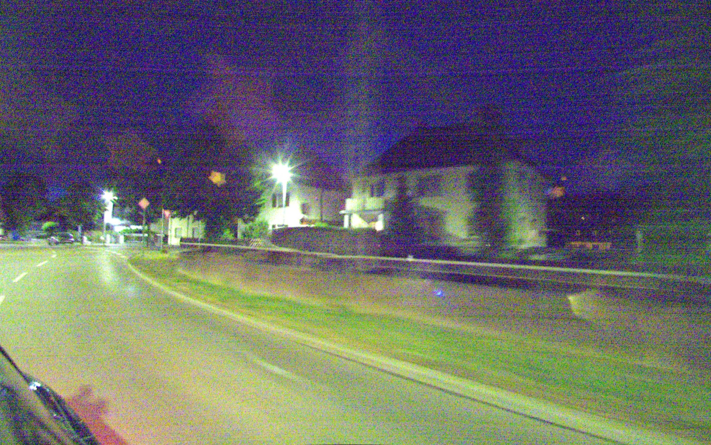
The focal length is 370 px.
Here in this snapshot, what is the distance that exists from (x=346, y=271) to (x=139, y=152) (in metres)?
36.6

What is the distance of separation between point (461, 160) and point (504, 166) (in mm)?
11835

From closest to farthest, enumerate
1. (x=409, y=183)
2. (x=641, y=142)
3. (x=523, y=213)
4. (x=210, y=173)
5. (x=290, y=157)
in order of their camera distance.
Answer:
(x=641, y=142)
(x=523, y=213)
(x=210, y=173)
(x=409, y=183)
(x=290, y=157)

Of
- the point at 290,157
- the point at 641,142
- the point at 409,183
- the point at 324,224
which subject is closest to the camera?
the point at 641,142

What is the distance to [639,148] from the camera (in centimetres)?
451

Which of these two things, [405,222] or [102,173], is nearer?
[405,222]

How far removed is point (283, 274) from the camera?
7479mm

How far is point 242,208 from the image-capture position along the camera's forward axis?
65.2ft

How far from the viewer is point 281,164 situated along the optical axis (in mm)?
40466

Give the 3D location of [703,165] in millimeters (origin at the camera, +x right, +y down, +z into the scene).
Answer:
(3589, -544, 3751)

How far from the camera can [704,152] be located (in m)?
4.38

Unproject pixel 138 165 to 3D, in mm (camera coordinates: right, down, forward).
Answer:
(-20686, -5272, 36157)

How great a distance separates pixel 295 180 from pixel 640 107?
31.8m

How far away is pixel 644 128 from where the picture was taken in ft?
14.7

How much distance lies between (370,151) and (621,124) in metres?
3.80

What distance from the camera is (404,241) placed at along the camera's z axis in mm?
22939

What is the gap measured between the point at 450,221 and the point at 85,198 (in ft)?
124

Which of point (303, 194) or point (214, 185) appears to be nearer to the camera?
point (214, 185)

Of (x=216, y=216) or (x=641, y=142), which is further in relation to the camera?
(x=216, y=216)

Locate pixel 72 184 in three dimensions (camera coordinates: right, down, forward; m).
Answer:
(-29.27, -3.76, 39.01)

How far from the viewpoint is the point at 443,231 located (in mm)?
24573

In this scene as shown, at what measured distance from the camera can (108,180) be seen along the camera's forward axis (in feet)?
110

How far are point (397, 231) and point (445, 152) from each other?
24.2 ft
